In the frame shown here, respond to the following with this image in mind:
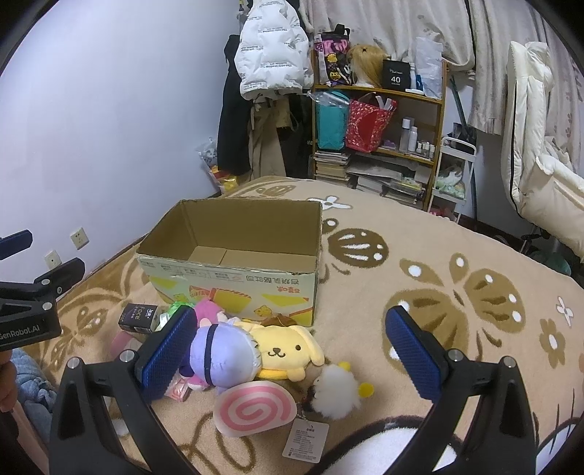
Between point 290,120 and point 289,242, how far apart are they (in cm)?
107.0

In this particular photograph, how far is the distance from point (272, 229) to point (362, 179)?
3.255ft

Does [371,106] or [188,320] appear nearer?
[188,320]

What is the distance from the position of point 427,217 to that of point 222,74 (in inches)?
55.78

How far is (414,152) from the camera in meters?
1.027

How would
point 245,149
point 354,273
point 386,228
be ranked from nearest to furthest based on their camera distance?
1. point 354,273
2. point 386,228
3. point 245,149

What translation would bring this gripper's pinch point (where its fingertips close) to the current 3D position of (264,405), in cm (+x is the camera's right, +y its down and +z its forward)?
(-2.6, 11.5, 4.0)

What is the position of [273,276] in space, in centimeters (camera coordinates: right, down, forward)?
(-1.9, 3.5, 23.2)

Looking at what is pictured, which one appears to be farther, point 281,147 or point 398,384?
point 281,147

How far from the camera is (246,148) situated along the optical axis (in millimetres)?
1181

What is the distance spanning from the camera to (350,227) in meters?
0.467

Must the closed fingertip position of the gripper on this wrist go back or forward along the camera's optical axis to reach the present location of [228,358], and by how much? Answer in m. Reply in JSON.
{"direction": "forward", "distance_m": 0.056}

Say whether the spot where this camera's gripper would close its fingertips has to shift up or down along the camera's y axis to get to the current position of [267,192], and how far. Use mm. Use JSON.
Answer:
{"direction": "up", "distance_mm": 185}

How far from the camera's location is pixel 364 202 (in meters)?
0.570

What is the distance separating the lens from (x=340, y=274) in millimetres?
368

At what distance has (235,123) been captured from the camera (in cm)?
106.7

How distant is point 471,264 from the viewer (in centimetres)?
35.8

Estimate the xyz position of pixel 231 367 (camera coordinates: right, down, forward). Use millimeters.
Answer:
(-56, 118, 184)

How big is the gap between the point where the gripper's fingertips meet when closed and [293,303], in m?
0.138

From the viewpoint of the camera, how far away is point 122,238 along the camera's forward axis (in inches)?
39.68

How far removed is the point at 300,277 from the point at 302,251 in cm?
16.9

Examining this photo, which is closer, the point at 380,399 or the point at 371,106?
the point at 380,399

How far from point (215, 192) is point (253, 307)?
1350 millimetres

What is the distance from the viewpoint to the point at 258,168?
129.0cm

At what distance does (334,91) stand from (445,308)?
1.133 meters

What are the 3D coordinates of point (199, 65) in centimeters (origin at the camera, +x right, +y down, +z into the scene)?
(-55.2, -105.8, 95.6)

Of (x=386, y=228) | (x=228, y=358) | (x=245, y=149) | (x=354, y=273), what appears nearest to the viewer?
(x=228, y=358)
